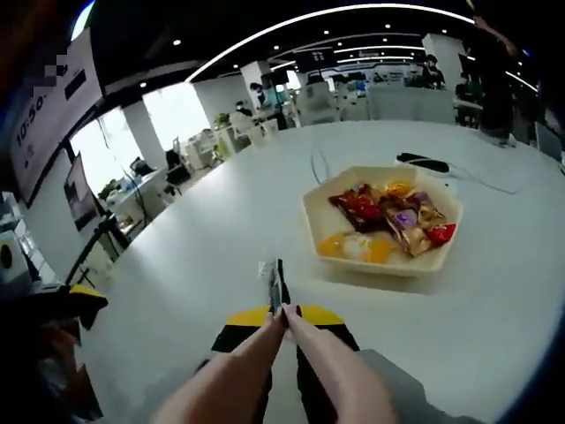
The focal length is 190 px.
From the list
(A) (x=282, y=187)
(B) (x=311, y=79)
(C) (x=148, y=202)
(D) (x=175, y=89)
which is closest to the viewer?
(A) (x=282, y=187)

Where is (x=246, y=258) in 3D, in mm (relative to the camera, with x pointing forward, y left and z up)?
(243, 53, -52)

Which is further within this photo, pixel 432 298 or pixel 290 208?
pixel 290 208

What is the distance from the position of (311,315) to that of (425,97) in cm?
102.6

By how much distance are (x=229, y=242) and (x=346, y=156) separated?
0.329 m

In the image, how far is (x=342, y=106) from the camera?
1.911 meters

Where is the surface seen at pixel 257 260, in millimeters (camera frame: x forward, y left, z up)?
(235, 37, -52)

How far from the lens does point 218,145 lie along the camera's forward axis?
364.8 cm

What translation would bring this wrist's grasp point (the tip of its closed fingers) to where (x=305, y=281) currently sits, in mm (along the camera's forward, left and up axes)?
(63, -9, -10)

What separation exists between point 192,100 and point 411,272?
6.010 meters

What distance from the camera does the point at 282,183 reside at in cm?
39.1

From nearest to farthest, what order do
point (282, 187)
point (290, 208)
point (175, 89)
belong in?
point (290, 208) < point (282, 187) < point (175, 89)

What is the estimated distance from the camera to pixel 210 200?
43.7 cm

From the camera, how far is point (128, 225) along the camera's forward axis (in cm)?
290.6

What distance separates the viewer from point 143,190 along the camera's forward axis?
150.9 centimetres

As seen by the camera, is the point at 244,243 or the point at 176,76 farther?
the point at 176,76

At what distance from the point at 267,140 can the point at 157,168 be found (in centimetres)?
437.6

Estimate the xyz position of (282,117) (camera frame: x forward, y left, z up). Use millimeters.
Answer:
(3576, 85, 2161)

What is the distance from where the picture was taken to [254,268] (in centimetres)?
22.4

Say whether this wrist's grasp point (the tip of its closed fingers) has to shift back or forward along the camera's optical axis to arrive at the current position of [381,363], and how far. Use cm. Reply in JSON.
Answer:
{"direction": "back", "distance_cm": 8.3}

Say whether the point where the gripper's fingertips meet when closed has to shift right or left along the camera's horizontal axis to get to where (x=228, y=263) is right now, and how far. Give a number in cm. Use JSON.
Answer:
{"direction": "left", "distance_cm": 9.1}

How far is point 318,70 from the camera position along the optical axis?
6.620ft

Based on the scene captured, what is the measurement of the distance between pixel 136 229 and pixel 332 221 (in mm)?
3757

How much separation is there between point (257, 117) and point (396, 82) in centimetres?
453.1

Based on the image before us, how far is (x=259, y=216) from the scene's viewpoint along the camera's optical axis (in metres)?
0.315

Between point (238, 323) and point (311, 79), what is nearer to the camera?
point (238, 323)

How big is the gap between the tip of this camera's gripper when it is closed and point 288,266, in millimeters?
86
